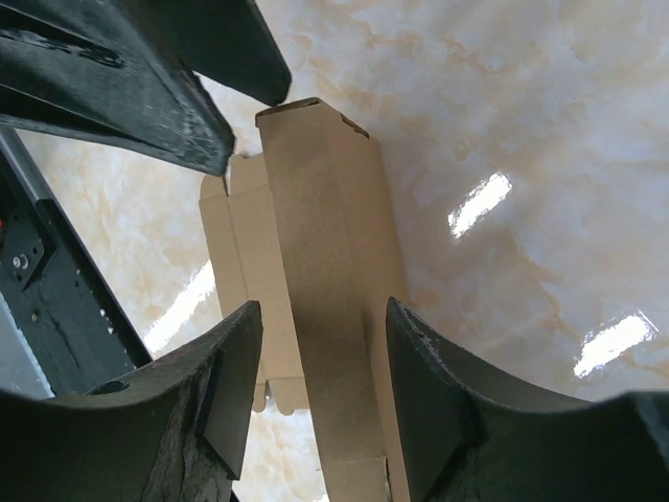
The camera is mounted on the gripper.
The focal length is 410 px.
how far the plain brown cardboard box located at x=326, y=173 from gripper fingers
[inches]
1.9

